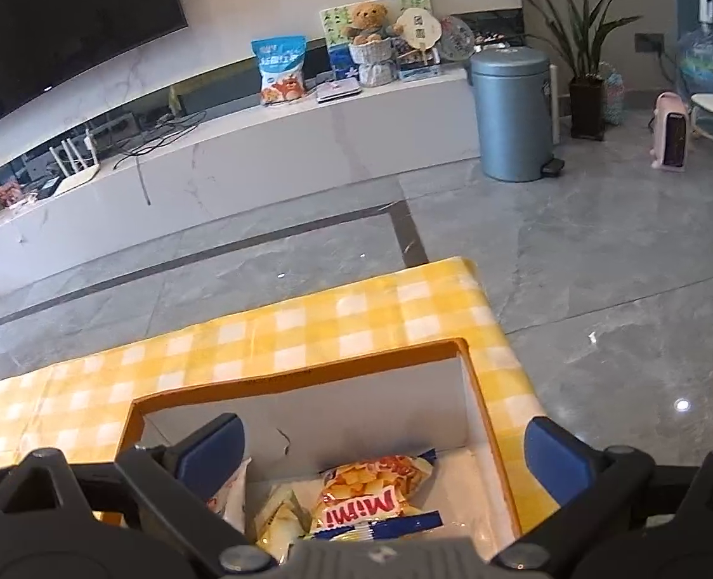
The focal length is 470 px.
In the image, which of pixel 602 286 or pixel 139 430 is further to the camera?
pixel 602 286

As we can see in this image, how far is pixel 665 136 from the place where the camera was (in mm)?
1226

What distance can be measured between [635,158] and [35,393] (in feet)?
5.674

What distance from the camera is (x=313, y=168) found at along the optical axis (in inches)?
61.30

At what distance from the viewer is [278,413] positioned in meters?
0.278

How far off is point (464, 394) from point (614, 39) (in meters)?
1.942

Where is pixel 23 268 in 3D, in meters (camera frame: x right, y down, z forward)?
(-1.397, -0.101, 1.640)

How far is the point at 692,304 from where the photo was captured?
2.817 ft

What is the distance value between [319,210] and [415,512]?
1.333 metres

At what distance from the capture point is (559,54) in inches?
60.84

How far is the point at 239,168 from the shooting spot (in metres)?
1.531

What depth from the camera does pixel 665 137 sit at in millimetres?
1227

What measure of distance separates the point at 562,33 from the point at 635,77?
0.546 m

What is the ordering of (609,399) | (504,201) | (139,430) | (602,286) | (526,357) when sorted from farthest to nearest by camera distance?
1. (504,201)
2. (602,286)
3. (526,357)
4. (609,399)
5. (139,430)

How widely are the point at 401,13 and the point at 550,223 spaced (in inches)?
35.44

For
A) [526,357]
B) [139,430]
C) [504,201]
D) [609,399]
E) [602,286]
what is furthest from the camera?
[504,201]

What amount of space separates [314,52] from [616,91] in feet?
3.749

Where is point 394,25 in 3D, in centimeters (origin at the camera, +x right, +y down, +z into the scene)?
(11.8, -90.1, 144.5)

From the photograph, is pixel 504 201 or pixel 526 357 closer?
pixel 526 357

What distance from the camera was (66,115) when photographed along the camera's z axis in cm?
154.8

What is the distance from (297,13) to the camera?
1.454 meters

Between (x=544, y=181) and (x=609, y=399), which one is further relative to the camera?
(x=544, y=181)

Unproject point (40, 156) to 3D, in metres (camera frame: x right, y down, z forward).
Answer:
(-1.326, -0.564, 1.615)
